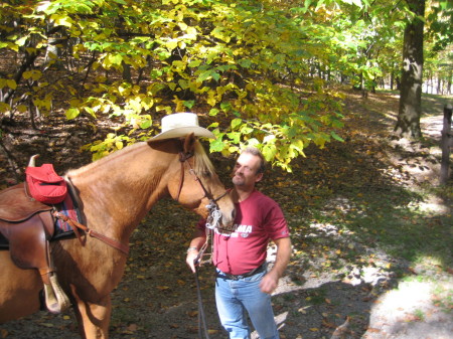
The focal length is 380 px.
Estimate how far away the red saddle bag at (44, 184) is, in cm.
240.0
